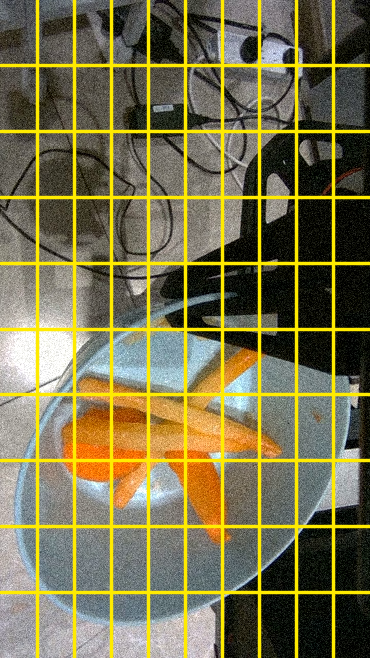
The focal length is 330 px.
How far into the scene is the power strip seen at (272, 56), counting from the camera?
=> about 69.4 centimetres
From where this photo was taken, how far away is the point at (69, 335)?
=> about 63.8 centimetres
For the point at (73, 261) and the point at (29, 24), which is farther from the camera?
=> the point at (73, 261)
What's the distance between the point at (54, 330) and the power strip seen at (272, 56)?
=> about 72.4 centimetres
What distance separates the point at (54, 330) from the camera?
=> about 62.5 centimetres
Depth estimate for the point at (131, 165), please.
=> about 63.6 centimetres
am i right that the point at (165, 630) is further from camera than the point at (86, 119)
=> yes
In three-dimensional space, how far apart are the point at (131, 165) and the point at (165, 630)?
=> about 109.9 centimetres
